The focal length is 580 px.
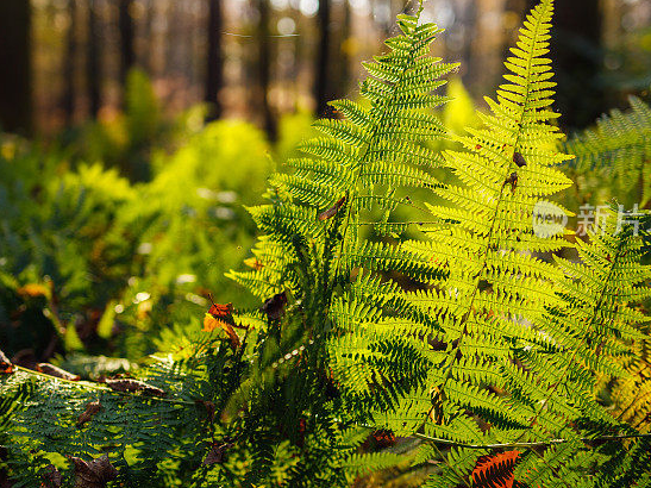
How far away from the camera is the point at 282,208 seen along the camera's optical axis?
3.23ft

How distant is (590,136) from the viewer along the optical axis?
1.51 metres

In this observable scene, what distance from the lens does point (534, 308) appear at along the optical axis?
93cm

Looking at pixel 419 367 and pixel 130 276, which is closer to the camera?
pixel 419 367

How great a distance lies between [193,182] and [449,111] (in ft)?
6.10

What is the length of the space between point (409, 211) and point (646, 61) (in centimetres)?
321

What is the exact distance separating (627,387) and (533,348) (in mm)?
233

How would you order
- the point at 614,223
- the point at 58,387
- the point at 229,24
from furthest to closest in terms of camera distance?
the point at 229,24 → the point at 58,387 → the point at 614,223

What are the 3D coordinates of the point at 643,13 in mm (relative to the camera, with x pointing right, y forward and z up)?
(20620, 37376, 14959)

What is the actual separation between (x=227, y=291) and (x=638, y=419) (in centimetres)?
107

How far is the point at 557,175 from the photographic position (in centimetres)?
86

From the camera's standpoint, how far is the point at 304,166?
97 centimetres

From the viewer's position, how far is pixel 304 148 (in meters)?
0.95

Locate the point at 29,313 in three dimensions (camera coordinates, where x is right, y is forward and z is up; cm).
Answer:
(-82, 161, -19)

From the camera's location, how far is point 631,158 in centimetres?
149

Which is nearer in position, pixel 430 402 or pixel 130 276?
pixel 430 402

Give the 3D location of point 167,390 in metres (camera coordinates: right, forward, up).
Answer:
(-0.29, 1.06, -0.26)

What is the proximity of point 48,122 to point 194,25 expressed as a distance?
16.2m

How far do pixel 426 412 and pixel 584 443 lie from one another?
0.25m

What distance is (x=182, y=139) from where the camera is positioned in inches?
231

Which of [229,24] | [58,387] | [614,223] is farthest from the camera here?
[229,24]

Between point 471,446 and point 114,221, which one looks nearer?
point 471,446

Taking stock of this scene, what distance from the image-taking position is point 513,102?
3.06ft
